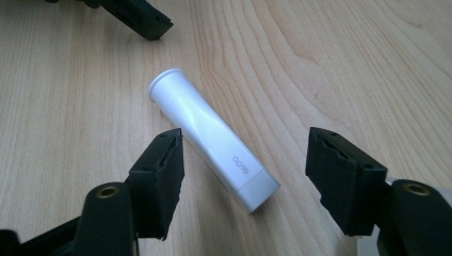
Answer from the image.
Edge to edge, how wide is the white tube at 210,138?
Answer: 1.9 cm.
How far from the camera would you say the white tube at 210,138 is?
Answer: 12.1 cm.
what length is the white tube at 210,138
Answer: 8.8 cm.
